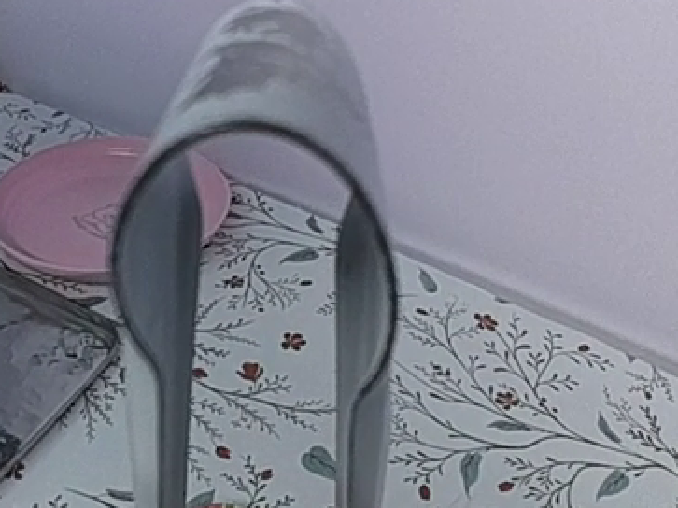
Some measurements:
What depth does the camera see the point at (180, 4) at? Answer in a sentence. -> That's 530 mm.
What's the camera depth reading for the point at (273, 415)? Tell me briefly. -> Around 365 mm.
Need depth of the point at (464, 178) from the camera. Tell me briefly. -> Looks like 492 mm.
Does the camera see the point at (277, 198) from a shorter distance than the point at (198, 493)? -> nope
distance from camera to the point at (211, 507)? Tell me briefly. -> About 291 mm.
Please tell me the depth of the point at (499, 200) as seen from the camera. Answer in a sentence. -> The camera is 487 mm from the point at (499, 200).
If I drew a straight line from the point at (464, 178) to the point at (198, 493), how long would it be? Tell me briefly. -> Around 309 mm, point to point.
